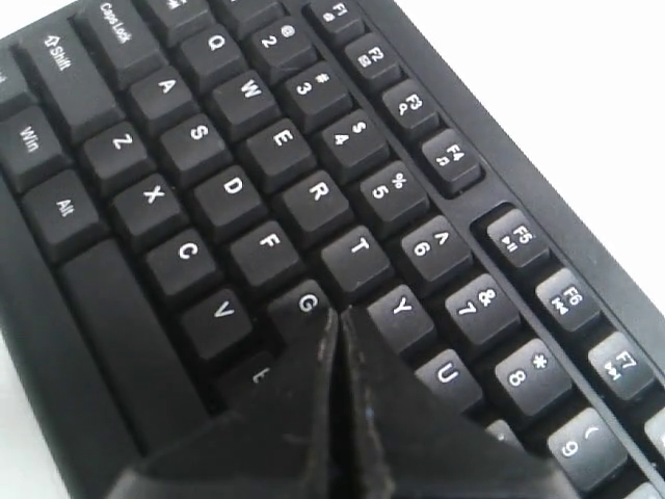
Is the spot at pixel column 513, row 308 less than 20 cm away from where the picture was taken? Reply YES or NO.
Answer: YES
What's the depth to the spot at pixel column 531, row 312 (centimeters)? Number only.
Answer: 13
How far is the spot at pixel column 69, row 330 from me, looking through this camera (centimeters)? Number only.
Answer: 13
What's the z-distance of the spot at pixel column 546, row 235 from the camera (centimeters)? Number only.
Answer: 13
need distance the spot at pixel column 343, row 372 to the spot at pixel column 40, row 123
(in centimeters) Number only.
Answer: 11
Tell me the distance from the viewpoint to the spot at pixel column 422, row 149. (in centimeters) Number only.
Answer: 14
Checking: how far is the spot at pixel column 40, row 123 from my camera right now (centimeters)? Number only.
Answer: 14
how far is the spot at pixel column 513, row 308 from the spot at pixel column 69, row 330 in real life
(in centimeters) Number only.
Answer: 11
